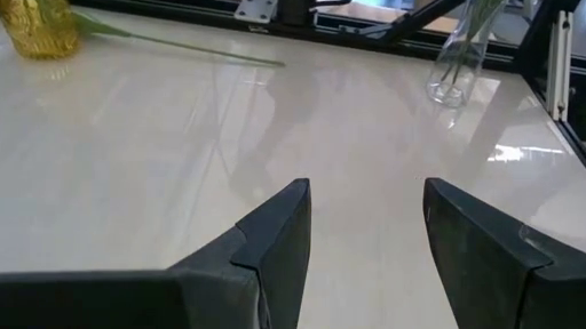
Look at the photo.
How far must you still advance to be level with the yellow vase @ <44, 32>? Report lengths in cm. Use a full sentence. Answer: Along the tool axis, the yellow vase @ <44, 32> sits beyond the tool tip by 30 cm.
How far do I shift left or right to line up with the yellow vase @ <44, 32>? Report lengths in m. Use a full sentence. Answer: Lining my fingers up with the yellow vase @ <44, 32> takes a sideways move of 0.31 m to the left.
